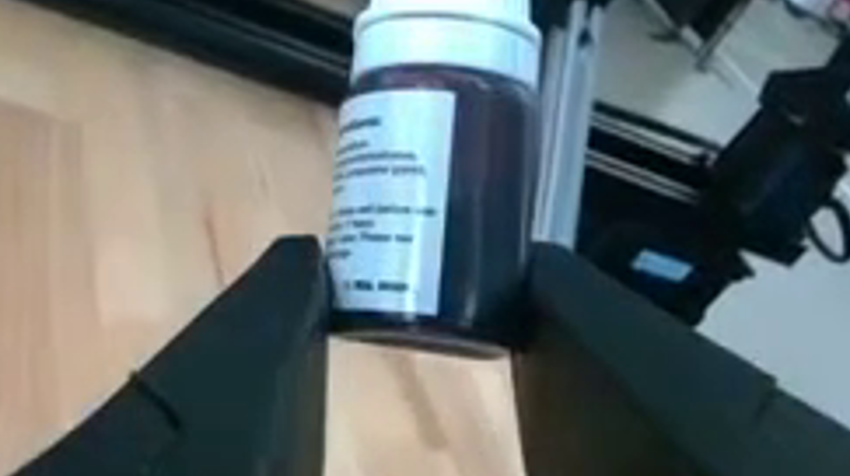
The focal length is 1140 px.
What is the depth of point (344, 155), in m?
0.10
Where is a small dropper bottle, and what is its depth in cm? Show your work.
Location: (435, 155)
Endpoints: (350, 90), (538, 106)
Size in the image = √((538 - 350)² + (106 - 90)²) = 189 px
True size ≈ 1.7 cm
Distance from the camera = focal length × true size / size in the image = 1140 × 1.7 / 189 = 10.3 cm
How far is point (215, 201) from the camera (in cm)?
46.3
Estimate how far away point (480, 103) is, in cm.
9.9
